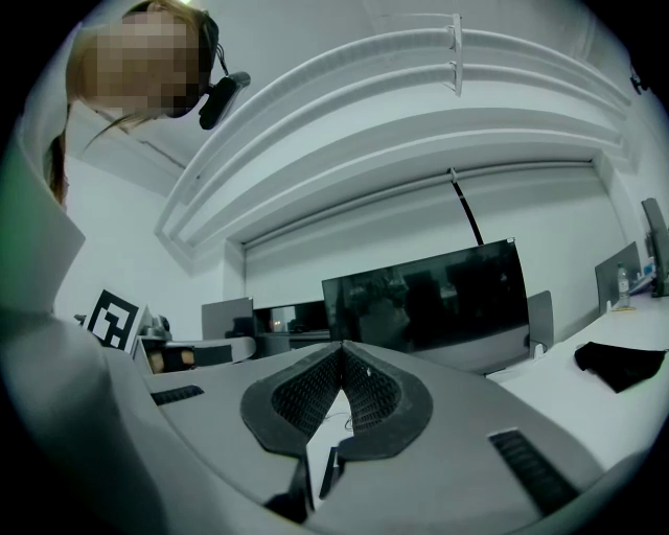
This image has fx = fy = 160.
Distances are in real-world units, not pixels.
the spot at pixel x=329, y=317 / the spot at pixel x=302, y=210 distance: 77.9 centimeters
the spot at pixel x=232, y=231 z distance from camera: 112.6 centimeters
viewer distance to the spot at pixel x=423, y=232: 79.3 centimeters
the spot at pixel x=302, y=210 z distance from camera: 100.6 centimeters
point-to-point distance the spot at pixel x=423, y=232–the spot at pixel x=429, y=281: 50.7 centimeters
